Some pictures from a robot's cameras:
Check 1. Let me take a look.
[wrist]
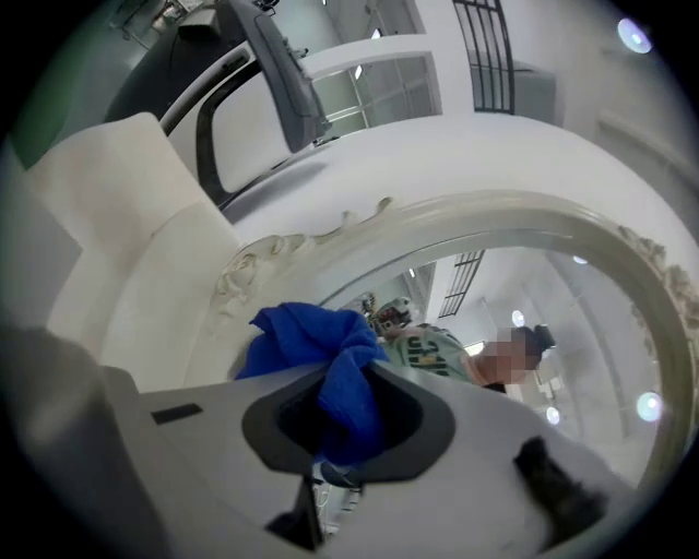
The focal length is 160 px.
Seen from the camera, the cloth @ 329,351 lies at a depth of 10 cm.
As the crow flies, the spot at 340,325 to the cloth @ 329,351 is 2 cm.
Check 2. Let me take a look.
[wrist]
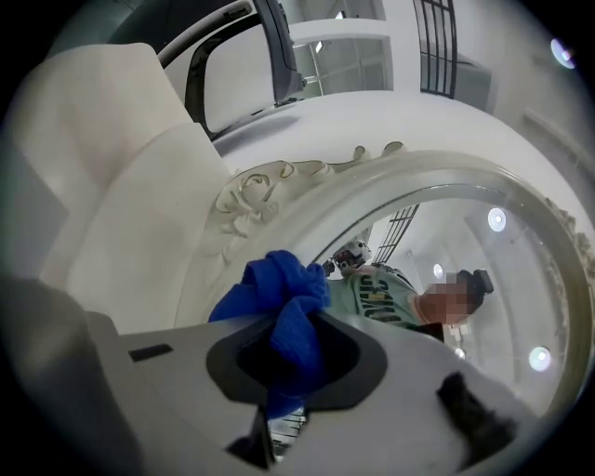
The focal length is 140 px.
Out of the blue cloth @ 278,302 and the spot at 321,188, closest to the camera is the blue cloth @ 278,302.
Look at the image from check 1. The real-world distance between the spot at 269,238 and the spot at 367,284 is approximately 20 cm.
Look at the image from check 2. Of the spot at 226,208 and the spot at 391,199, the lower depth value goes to the spot at 391,199.
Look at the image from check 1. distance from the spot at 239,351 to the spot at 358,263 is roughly 16 cm
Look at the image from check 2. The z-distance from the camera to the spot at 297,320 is 8 cm.
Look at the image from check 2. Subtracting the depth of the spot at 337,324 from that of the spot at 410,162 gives 6 cm.
